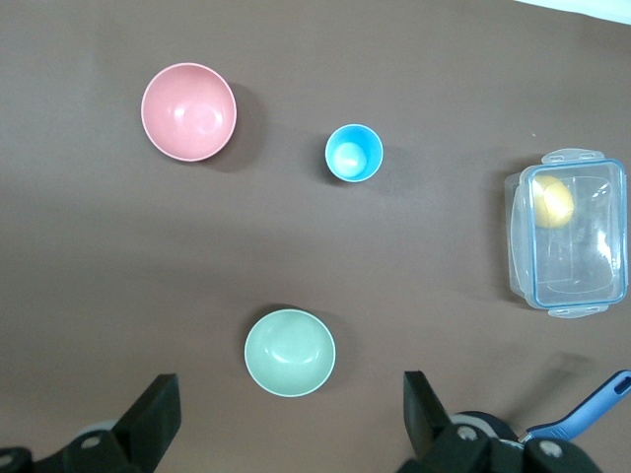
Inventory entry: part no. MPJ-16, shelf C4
What's the camera's distance to the spot at 384,184? Report lengths in mm.
roughly 592 mm
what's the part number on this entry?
MPJ-16
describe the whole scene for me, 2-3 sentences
The camera looks down on a plain grey-brown surface with a pink bowl at upper left, a small blue cup near the top middle and a green bowl lower down. On the right is a see-through lidded container with a round yellow item inside. Black gripper fingers come in from the bottom, and the right one partly hides something with a blue handle.
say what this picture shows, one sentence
A top-down view of a pink bowl, a green bowl, a blue cup and a clear lidded container on a grey-brown surface, with black gripper fingers at the bottom edge.
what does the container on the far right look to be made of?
It looks like clear plastic.
please estimate depth for the spot @ 490,424
Report lengths in mm.
roughly 596 mm
